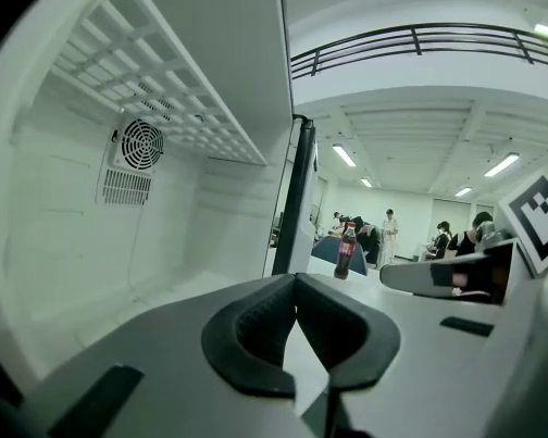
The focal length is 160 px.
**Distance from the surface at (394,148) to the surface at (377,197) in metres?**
roughly 2.23 metres

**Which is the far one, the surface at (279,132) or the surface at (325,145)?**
The surface at (325,145) is the more distant one.

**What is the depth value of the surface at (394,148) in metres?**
The depth is 2.59 metres.

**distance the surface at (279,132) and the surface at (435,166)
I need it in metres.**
4.39 metres or so.

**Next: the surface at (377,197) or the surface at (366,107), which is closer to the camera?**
That would be the surface at (366,107).

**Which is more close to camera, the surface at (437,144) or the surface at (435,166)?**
That would be the surface at (437,144).

